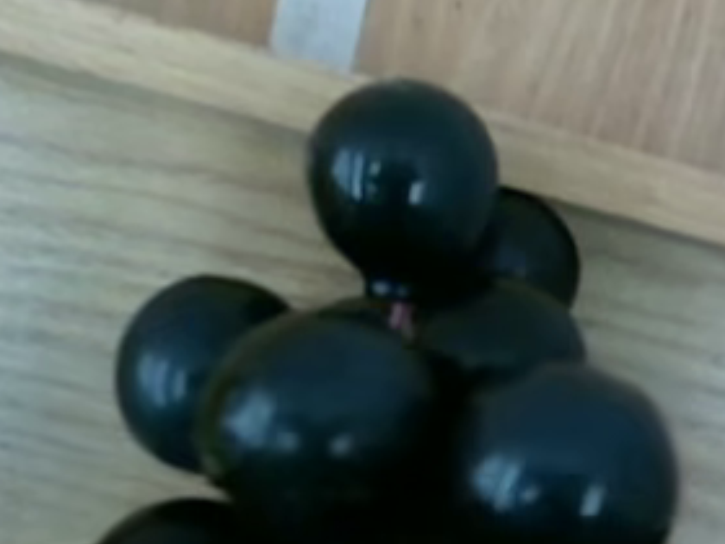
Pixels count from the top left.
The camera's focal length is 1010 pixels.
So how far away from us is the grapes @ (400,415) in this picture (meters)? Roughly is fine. 0.08 m
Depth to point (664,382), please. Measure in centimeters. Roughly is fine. 13 cm
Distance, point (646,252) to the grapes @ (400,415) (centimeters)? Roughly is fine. 6 cm
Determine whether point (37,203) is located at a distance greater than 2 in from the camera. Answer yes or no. yes
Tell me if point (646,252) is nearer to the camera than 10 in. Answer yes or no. yes
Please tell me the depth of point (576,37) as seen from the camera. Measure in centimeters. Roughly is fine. 14 cm
